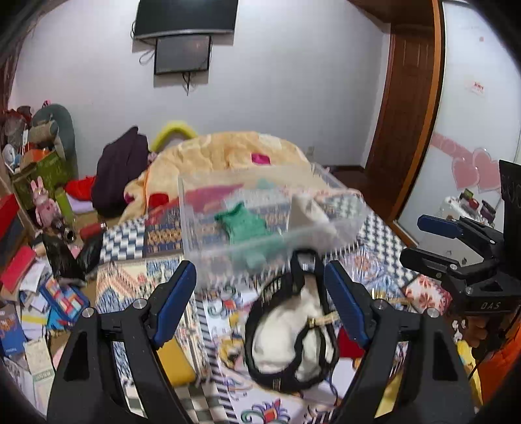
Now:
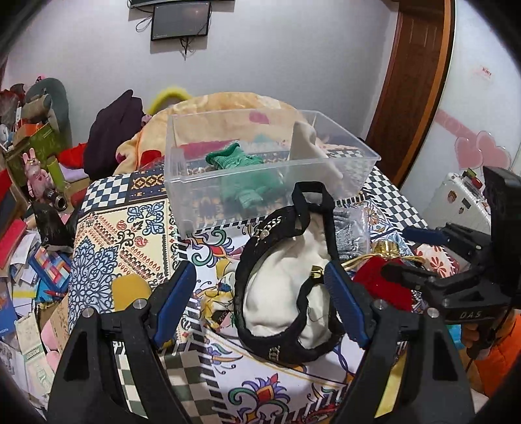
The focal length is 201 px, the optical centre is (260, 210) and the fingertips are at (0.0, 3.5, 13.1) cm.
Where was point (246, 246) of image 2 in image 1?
[253, 305]
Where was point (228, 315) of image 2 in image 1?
[240, 357]
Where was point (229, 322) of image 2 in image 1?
[241, 362]
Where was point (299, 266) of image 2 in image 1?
[296, 317]
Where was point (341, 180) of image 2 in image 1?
[335, 236]
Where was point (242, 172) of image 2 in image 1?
[248, 244]
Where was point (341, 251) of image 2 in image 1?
[333, 302]
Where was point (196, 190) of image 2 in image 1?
[210, 255]
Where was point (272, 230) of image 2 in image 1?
[274, 295]
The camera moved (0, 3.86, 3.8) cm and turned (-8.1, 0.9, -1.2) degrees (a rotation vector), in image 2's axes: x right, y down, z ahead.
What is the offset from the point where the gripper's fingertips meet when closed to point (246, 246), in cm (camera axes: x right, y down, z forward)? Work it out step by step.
In image 1: (253, 305)
Lens distortion: too large to triangulate
Estimated depth ≈ 16.0 cm
Right of the camera = (x − centre x) × depth ÷ focal length = (246 − 260) × 16.0 ÷ 201 = -1.1 cm
Down from the camera = (y − centre y) × depth ÷ focal length = (246 − 210) × 16.0 ÷ 201 = 2.9 cm
From the fingertips = (right, down, depth) − fingertips = (-1.1, 2.9, 16.0) − (0.0, 3.5, 13.1) = (-1.1, -0.6, 2.9) cm
Would the fingertips close on that exact spot? no
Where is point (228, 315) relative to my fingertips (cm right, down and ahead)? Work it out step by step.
In image 1: (240, 357)
Lens distortion: too large to triangulate
Estimated depth ≈ 13.7 cm
Right of the camera ≈ -2.5 cm
Down from the camera ≈ 8.0 cm
From the fingertips = (right, down, depth) − fingertips = (-2.5, 8.0, 13.7) − (0.0, 3.5, 13.1) = (-2.5, 4.5, 0.6) cm
Would the fingertips close on that exact spot? no
